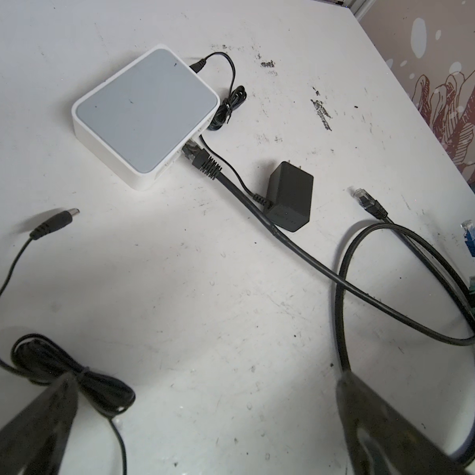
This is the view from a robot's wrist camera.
If the camera photo were rotated 360 degrees, which side of the black adapter would the black plug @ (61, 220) appear on: left or right?
Left.

Which way would a fan aimed from the black adapter at the black plug push the air, left or right as seen by the camera?
Left.

Would the black adapter need a longer hook than the black plug to pull it in to the camera?
Yes.

If the two objects were slid sideways until they lined up along the camera's line of sight, which would block the other from view, the black adapter or the black plug?
The black plug.

